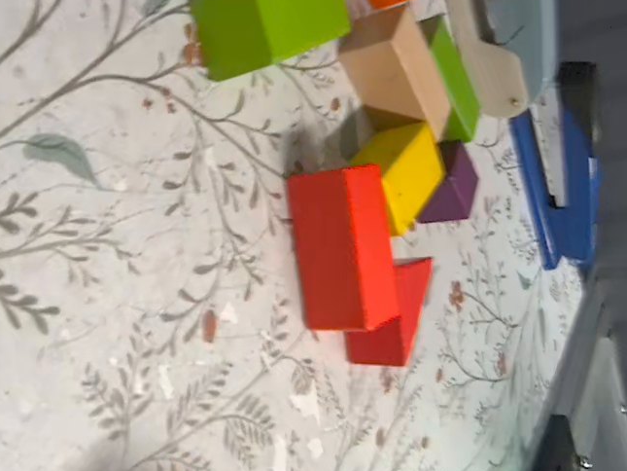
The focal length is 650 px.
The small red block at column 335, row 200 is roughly 38 millimeters across.
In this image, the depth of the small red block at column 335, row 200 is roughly 257 millimeters.
